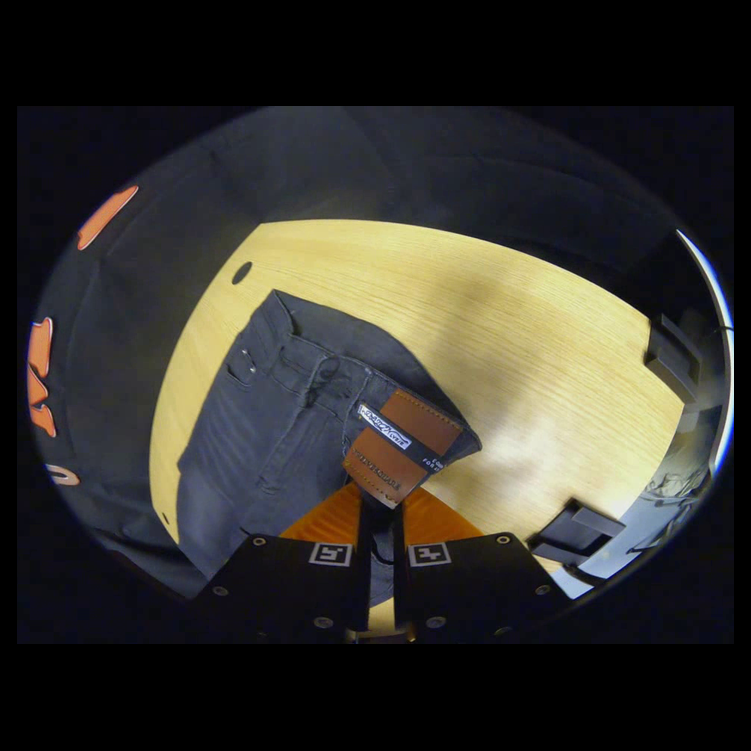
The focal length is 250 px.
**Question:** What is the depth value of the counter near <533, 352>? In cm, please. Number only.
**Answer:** 14.4

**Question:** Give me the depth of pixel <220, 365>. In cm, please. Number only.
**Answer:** 28.2

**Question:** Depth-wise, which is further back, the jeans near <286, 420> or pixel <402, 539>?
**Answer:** jeans near <286, 420>

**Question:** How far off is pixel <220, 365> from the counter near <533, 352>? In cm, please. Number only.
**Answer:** 35.5

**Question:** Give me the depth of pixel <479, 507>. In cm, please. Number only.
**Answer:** 13.2

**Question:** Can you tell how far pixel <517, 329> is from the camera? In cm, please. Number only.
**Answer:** 15.3

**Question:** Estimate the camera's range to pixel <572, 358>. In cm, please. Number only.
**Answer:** 13.0

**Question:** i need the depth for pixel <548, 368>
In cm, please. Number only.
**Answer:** 13.7

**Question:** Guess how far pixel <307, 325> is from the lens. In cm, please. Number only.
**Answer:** 22.3

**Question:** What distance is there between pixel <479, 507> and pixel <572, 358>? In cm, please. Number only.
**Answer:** 13.9

